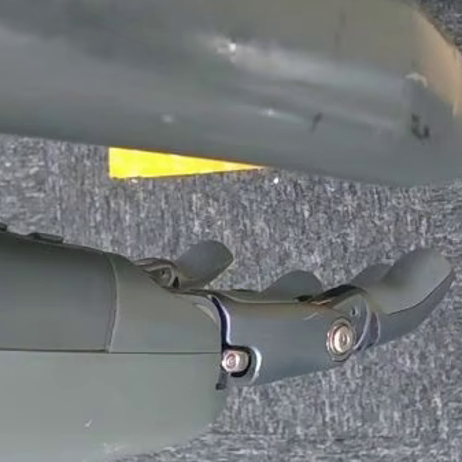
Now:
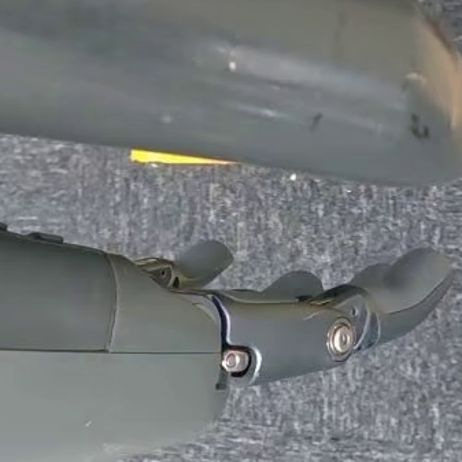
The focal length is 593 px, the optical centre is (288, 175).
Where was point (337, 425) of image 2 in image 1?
[341, 426]
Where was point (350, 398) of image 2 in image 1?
[351, 397]
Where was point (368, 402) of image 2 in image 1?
[369, 399]
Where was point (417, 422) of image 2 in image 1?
[420, 414]
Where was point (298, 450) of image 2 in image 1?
[302, 455]
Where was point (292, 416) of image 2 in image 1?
[294, 421]
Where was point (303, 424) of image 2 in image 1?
[306, 428]
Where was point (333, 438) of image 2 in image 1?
[338, 439]
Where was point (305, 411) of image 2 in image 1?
[306, 415]
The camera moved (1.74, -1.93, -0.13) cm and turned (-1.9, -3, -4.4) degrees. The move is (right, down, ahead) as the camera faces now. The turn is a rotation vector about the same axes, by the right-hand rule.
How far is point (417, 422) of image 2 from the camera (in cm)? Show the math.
Match in image 1: (420, 414)
Lens distortion: small
Corrected for the turn = (420, 414) rotated by (1.9, 3, 4.4) degrees = (433, 405)
Shift in y = 405 − 422 = -17 px
Pixels from centre = 405 − 175 = 230 px
Depth = (focal length × move down − pixels from centre × move ahead) / shift = (593 × (-1.93) − 230 × (-0.13)) / (-17) = (-1144.49 − (-29.9)) / (-17) = -1114.59 / (-17) = 65.6 cm
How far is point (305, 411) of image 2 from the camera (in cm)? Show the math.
Match in image 1: (306, 415)
Lens distortion: small
Corrected for the turn = (306, 415) rotated by (1.9, 3, 4.4) degrees = (319, 395)
Shift in y = 395 − 411 = -16 px
Pixels from centre = 395 − 175 = 220 px
Depth = (focal length × move down − pixels from centre × move ahead) / shift = (593 × (-1.93) − 220 × (-0.13)) / (-16) = (-1144.49 − (-28.6)) / (-16) = -1115.89 / (-16) = 69.7 cm
